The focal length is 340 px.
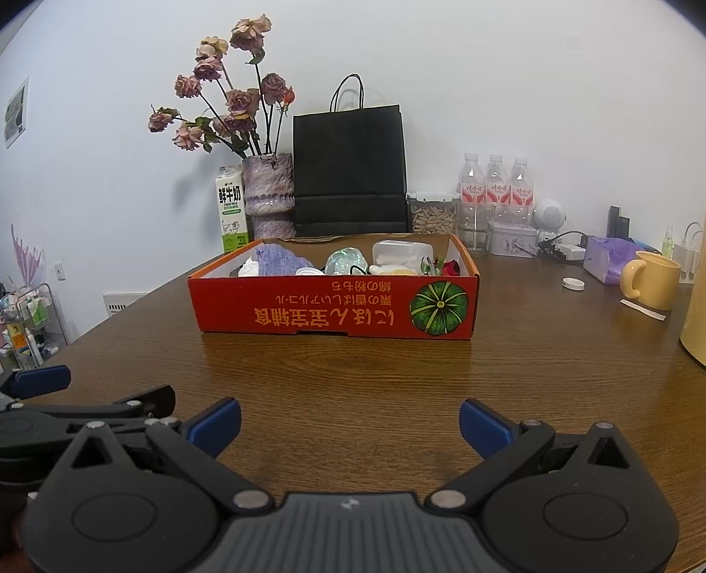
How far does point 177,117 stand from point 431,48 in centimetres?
66.9

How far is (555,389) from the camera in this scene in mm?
249

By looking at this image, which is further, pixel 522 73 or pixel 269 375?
pixel 522 73

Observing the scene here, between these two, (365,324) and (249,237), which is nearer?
(365,324)

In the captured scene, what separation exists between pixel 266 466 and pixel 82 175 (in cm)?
147.7

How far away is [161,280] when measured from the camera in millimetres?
1078

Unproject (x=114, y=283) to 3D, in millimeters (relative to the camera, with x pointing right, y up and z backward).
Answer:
(-992, 40, -1144)

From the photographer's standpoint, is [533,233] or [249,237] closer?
[533,233]

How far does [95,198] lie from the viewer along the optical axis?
3.384ft

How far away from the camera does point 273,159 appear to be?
742 mm

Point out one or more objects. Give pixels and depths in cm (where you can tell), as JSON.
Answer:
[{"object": "brown wooden table", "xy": [351, 379], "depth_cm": 28.9}, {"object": "red flower", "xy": [450, 268]}, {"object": "purple tissue pack", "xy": [608, 260], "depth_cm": 48.4}, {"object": "yellow mug", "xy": [653, 280]}, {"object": "clear plastic container", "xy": [401, 253]}, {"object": "shallow red cardboard box", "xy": [333, 307], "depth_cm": 35.0}]

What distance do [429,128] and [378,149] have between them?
17.2 cm

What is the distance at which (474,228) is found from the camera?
69.4cm

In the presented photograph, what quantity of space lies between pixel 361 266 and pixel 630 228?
81.5 cm

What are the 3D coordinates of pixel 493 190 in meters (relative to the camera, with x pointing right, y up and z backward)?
(0.330, 0.234, -0.727)

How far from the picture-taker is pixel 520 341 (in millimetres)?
333

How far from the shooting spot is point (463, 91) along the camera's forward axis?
27.58 inches

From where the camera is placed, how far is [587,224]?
0.730 meters
